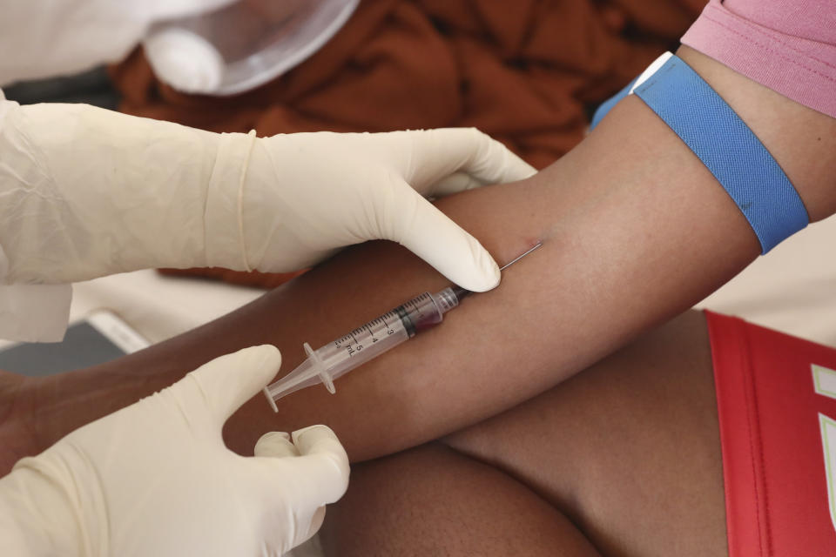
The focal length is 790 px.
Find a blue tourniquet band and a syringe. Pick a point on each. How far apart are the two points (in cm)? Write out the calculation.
Blue tourniquet band: pixel (725, 150), depth ≈ 33.2 cm
Syringe: pixel (371, 341), depth ≈ 34.7 cm
Difference in the image plane ≈ 17.0 cm
Depth difference = 34.7 - 33.2 = 1.5 cm
Distance = √(difference in the image plane² + depth difference²) = √(17.0² + 1.5²) = 17.1 cm
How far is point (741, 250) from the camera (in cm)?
34.3
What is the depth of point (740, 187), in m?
0.331
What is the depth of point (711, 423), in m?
0.366
